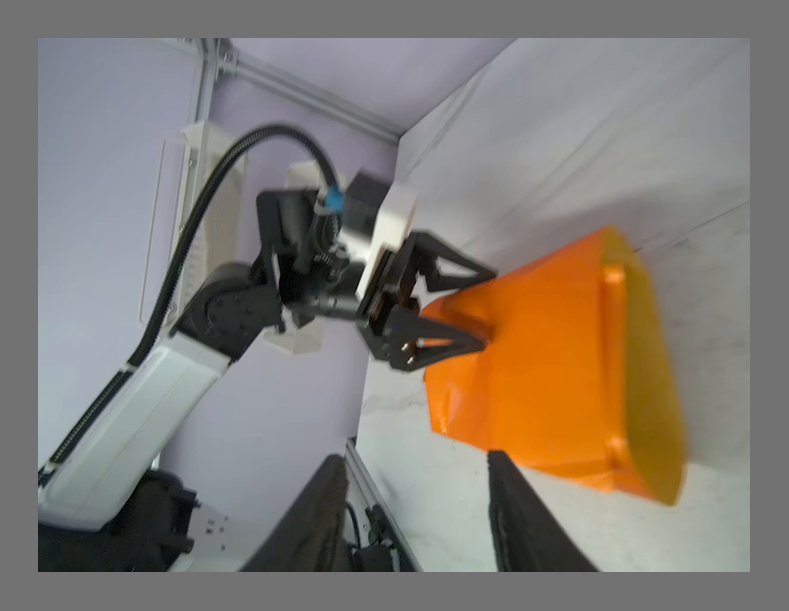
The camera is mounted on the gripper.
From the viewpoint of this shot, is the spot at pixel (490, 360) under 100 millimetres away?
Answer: Nope
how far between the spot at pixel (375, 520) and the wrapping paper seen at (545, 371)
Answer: Roughly 510 millimetres
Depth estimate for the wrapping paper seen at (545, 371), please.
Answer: Roughly 198 millimetres
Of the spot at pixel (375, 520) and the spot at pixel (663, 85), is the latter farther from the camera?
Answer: Nope
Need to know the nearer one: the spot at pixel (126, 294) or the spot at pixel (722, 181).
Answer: The spot at pixel (722, 181)
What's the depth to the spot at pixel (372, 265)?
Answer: Roughly 224 millimetres
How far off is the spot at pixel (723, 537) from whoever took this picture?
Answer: Roughly 173 millimetres
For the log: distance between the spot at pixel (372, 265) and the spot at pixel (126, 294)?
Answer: Roughly 560 millimetres
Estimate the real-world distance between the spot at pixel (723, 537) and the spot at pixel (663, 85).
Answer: Roughly 303 millimetres
